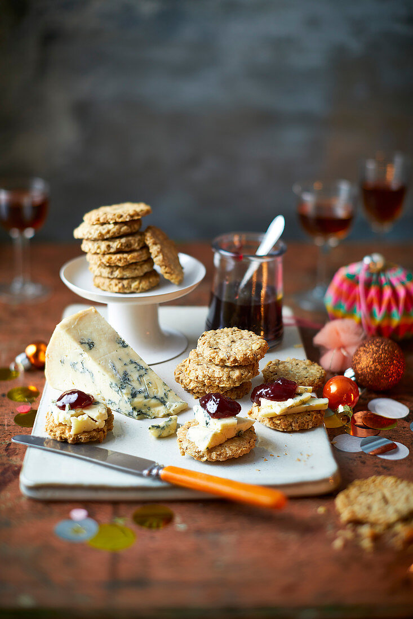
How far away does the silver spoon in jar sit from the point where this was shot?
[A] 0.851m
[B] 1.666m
A
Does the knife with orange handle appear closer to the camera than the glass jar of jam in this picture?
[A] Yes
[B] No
A
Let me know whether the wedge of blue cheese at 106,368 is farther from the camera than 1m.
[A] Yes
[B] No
B
